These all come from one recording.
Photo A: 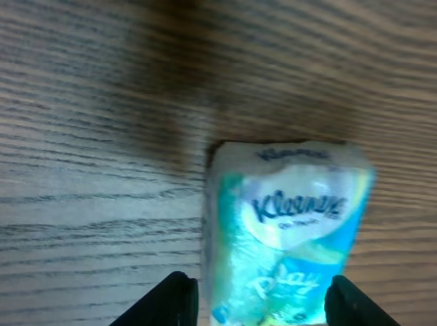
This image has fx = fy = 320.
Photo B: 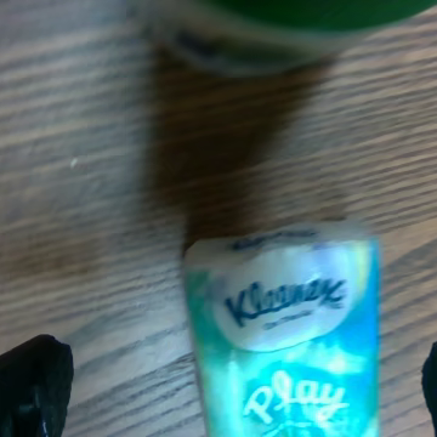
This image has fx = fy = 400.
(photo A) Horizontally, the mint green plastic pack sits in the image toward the right.
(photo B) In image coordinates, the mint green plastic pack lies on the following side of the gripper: right.
